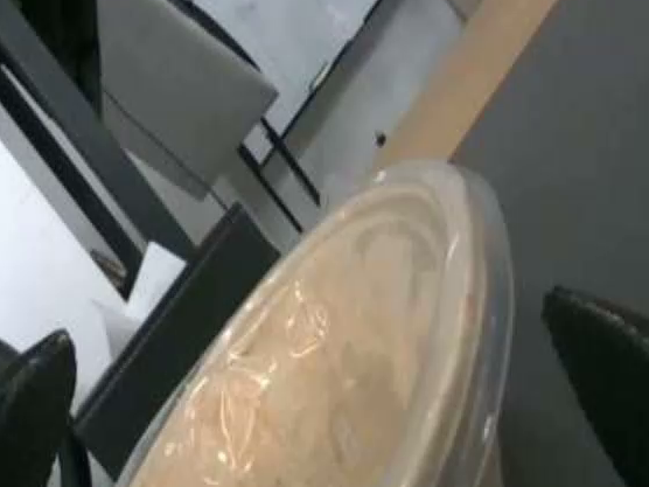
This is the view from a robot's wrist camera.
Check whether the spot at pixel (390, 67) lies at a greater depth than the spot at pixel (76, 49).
yes
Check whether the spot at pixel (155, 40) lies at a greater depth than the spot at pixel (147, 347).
yes
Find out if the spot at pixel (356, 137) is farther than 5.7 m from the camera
no
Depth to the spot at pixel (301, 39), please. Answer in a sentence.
I'd estimate 2.79 m.
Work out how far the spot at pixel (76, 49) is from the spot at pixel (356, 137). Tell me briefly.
Around 2.09 m.
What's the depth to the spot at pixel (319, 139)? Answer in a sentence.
That's 2.89 m.
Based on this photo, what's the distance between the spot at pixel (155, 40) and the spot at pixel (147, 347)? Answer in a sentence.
It comes to 1.29 m.
